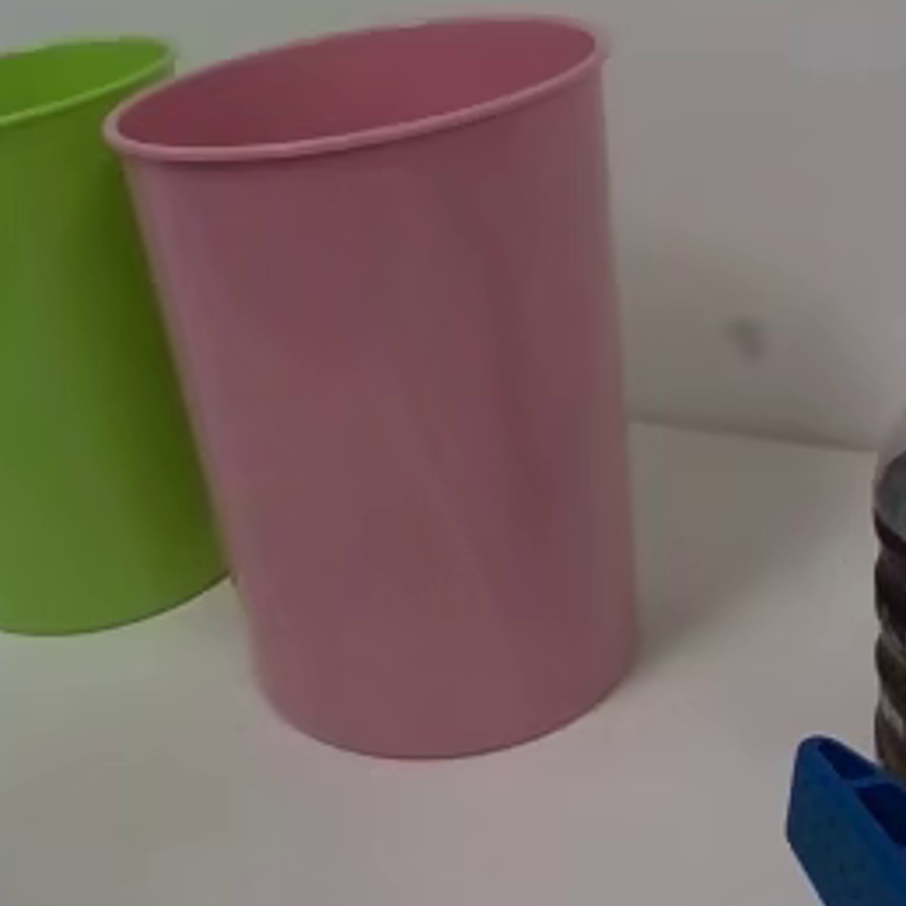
pink bin position in the image: (x=397, y=379)
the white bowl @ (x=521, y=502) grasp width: not in this picture
